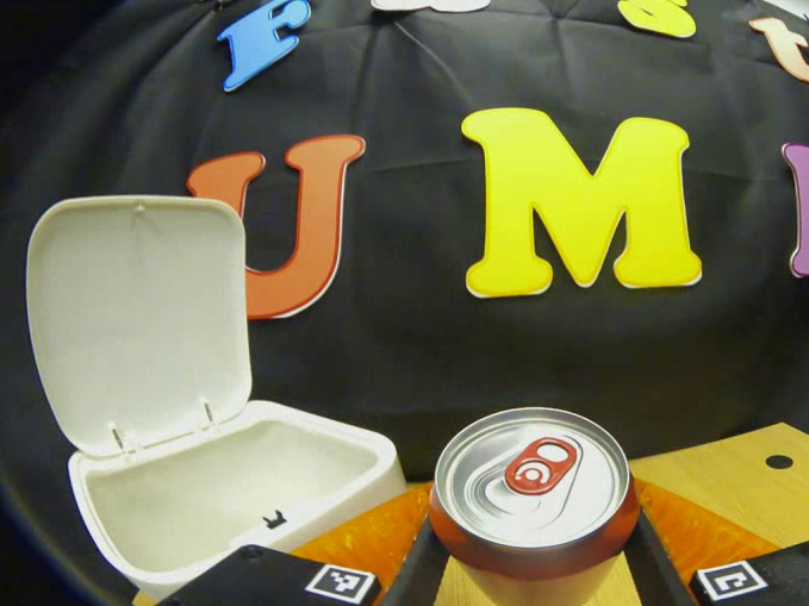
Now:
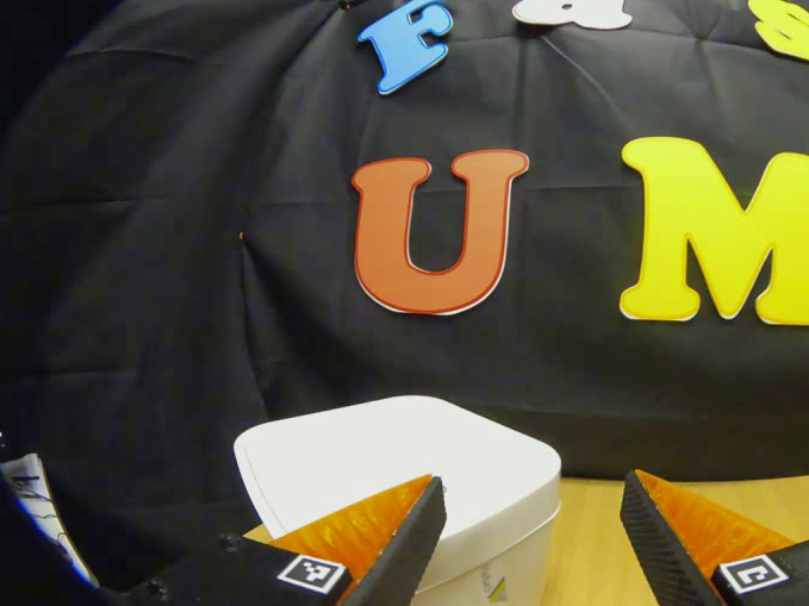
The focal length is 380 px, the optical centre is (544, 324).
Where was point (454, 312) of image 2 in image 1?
[292, 313]
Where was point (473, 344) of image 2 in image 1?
[317, 345]
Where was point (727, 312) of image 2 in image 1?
[583, 280]
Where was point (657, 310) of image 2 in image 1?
[507, 285]
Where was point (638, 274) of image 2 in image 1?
[482, 249]
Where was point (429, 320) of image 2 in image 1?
[268, 325]
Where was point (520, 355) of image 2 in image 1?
[367, 352]
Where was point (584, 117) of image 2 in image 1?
[426, 96]
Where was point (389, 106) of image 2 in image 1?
[233, 103]
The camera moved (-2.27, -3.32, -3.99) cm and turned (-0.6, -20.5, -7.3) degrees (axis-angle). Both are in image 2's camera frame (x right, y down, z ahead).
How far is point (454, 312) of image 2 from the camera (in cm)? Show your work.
Match in image 1: (292, 313)
Lens distortion: too large to triangulate
Estimated depth ≈ 55.0 cm
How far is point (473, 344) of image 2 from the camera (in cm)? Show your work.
Match in image 1: (317, 345)
Lens distortion: too large to triangulate
Estimated depth ≈ 55.2 cm
